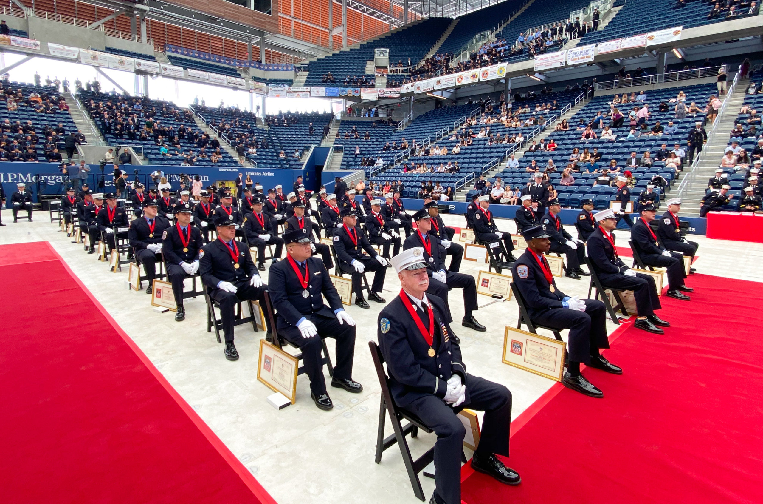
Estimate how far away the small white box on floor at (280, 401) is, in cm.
366.8
